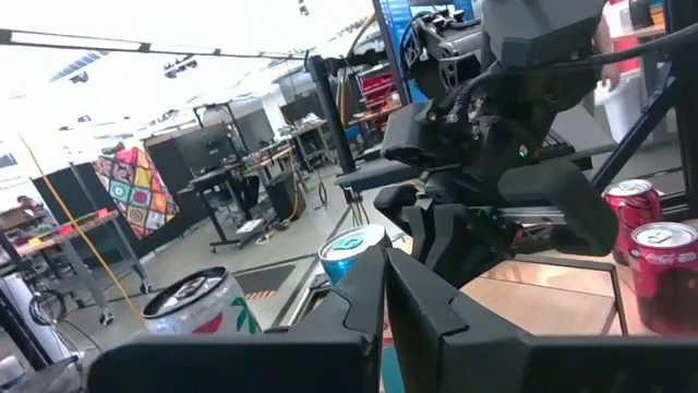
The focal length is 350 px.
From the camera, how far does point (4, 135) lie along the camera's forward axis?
4030 mm

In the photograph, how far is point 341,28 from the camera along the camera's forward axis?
497.9 cm

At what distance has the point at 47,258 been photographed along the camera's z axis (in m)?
3.461

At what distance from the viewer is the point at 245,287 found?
316.5cm

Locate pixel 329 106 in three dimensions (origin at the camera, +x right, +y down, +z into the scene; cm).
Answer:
(-7.3, -30.9, 117.3)

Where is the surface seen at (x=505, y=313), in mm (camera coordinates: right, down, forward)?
(142, 106, 326)

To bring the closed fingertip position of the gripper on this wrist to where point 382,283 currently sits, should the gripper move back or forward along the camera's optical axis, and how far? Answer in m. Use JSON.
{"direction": "back", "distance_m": 0.030}

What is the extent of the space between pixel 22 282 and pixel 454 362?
11.910 ft

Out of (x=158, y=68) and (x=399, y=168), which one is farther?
(x=158, y=68)

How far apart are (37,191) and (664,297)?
555.3 centimetres

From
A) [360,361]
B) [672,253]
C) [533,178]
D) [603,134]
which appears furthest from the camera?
[603,134]

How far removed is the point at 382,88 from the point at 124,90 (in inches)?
141.56

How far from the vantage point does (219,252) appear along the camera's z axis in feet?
14.493

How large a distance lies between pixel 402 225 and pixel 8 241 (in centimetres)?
338.8

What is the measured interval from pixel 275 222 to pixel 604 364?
466.4 cm

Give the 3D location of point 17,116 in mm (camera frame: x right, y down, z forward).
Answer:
(-3931, -982, 4117)

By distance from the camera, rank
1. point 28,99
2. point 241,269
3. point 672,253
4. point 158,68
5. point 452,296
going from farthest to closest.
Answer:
point 158,68
point 28,99
point 241,269
point 672,253
point 452,296

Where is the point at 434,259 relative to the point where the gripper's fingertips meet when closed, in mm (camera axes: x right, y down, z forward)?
(45, 20, 125)

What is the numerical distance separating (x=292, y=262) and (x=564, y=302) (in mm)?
3145

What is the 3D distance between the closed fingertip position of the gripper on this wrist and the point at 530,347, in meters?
0.075

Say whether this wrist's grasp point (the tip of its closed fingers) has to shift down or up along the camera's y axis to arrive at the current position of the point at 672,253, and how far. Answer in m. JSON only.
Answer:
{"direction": "down", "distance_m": 0.037}

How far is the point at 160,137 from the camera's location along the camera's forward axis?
5.010 meters

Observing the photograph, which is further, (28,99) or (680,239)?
(28,99)

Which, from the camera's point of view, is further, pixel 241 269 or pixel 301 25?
pixel 301 25

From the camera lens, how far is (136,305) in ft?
11.845

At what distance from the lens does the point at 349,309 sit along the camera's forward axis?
6.6 centimetres

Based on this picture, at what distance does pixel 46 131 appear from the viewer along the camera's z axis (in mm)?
4309
